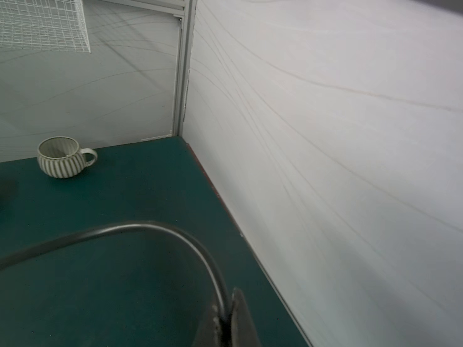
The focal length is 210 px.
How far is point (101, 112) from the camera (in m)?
0.67
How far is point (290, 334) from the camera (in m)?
0.49
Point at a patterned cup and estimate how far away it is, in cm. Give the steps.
Location: (62, 160)
Edge pixels: (67, 137), (67, 177)
Size in pixels = 177 - 137 = 40 px
Physical size ≈ 10.9 cm
Distance = focal length · physical size / size in pixels = 210 · 10.9 / 40 = 57.2 cm
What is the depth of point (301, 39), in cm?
36.5
